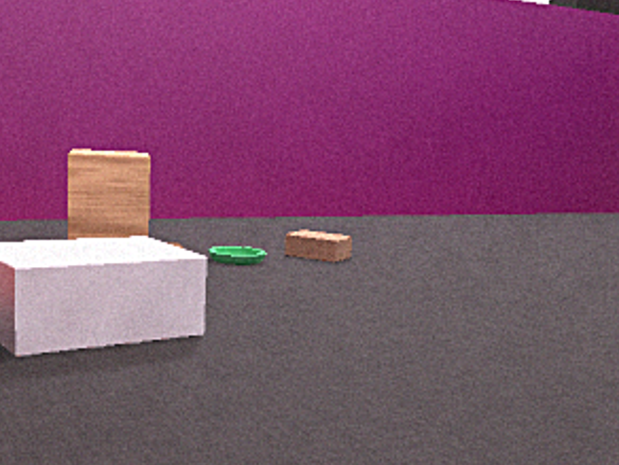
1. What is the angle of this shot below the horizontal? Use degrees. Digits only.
8
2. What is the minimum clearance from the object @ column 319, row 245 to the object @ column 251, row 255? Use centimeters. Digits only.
4.1
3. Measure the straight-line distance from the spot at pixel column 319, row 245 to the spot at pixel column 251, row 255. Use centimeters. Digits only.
8.8
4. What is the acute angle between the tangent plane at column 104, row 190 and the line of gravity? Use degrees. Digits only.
0
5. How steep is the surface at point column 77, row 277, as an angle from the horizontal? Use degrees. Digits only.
89
